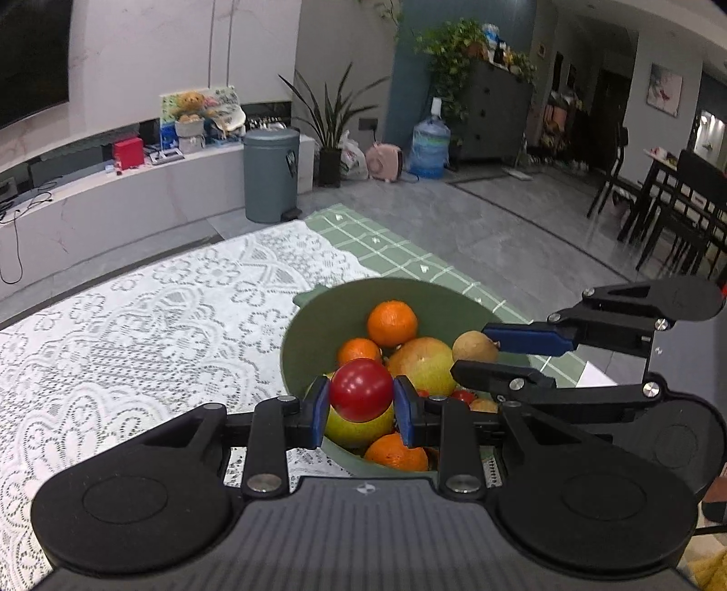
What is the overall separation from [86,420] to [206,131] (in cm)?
157.9

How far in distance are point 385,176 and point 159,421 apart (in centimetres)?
204.8

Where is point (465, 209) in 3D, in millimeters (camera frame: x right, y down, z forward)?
(584, -546, 1860)

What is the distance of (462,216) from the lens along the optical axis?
5.823 feet

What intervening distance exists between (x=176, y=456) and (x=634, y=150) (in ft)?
15.606

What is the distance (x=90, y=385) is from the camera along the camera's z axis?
0.858 feet

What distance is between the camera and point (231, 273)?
1.446 feet

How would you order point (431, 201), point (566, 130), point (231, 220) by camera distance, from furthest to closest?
1. point (566, 130)
2. point (431, 201)
3. point (231, 220)

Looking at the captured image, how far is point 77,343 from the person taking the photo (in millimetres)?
299

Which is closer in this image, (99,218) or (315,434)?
(315,434)

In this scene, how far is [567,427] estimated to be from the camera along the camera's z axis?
7.6 cm

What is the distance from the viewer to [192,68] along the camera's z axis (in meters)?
1.178

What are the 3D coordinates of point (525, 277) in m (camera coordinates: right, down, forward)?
(0.689, -0.115, 1.350)

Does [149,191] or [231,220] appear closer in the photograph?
[149,191]

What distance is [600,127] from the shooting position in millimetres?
3977

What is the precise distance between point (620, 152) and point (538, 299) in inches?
79.09

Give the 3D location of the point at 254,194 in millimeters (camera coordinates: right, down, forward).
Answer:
(-493, -484, 1398)

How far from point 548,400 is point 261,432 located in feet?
0.360

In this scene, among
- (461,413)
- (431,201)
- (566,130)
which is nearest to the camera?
(461,413)

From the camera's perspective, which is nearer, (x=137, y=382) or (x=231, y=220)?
(x=137, y=382)

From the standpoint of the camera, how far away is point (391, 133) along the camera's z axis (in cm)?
224.2

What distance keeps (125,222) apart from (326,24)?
1527 millimetres

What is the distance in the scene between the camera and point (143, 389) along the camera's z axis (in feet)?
0.905
